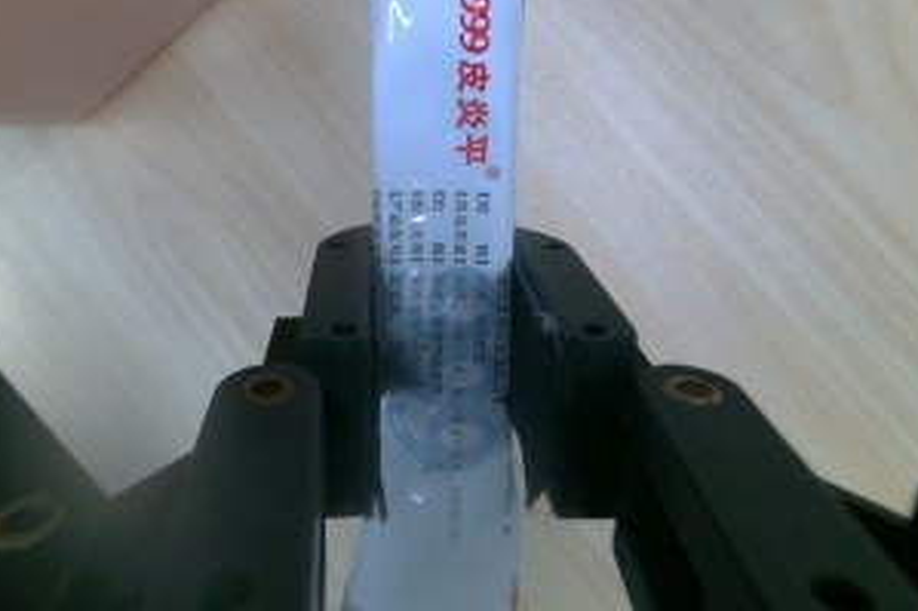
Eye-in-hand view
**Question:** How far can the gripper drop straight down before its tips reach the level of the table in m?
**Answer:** 0.080

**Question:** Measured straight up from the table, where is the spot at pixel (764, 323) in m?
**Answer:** 0.000

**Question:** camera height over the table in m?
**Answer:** 0.191

